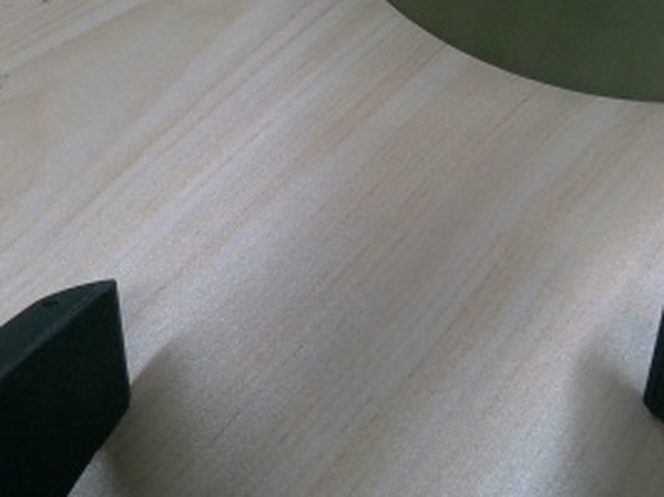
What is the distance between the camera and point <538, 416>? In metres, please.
0.095

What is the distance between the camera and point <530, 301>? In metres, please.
0.106

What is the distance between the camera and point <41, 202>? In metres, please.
0.118

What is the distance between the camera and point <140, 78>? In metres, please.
0.135

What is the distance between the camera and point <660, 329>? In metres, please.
0.083

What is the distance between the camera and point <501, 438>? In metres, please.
0.094

